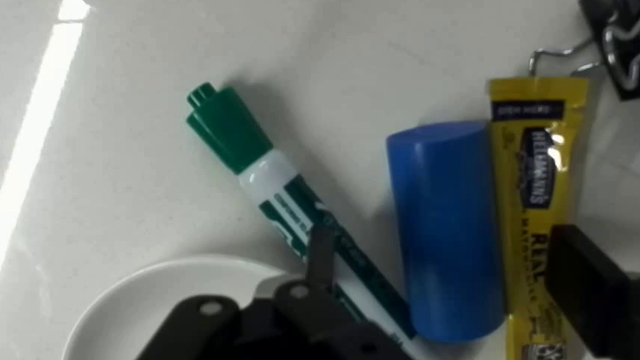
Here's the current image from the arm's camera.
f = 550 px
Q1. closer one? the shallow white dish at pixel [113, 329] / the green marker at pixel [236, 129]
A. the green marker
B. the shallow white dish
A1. A

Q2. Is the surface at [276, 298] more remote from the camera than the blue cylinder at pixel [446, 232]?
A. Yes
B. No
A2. B

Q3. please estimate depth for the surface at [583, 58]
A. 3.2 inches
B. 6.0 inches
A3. B

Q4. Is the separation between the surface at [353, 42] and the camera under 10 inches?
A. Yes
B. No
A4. A

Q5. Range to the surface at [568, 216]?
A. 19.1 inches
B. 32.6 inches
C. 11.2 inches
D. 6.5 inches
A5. D

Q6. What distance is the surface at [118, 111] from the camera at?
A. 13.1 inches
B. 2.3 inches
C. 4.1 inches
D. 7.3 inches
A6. D

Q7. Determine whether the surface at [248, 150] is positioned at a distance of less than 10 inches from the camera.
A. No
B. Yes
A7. B

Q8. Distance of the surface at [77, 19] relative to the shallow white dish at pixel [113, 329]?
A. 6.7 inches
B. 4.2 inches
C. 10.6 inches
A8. B

